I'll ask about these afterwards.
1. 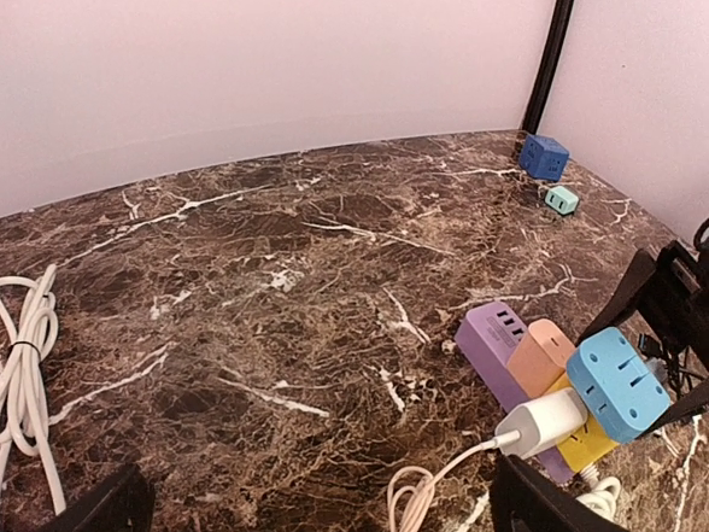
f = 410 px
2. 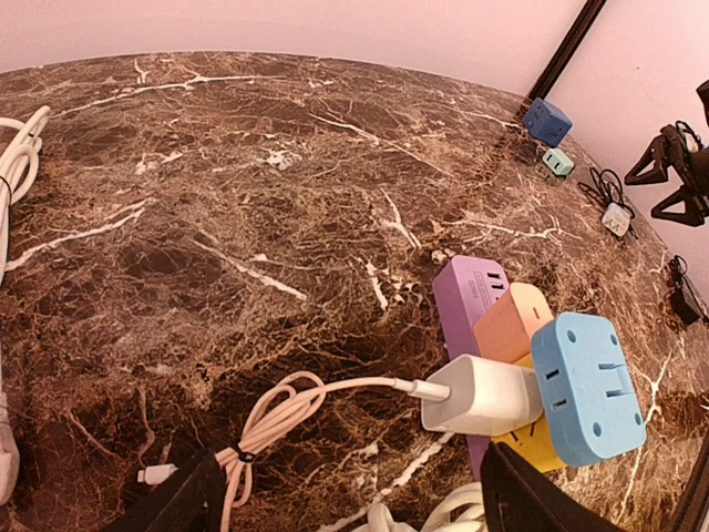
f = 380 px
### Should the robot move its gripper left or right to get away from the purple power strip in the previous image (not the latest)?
Left.

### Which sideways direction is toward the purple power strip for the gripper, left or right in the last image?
Right.

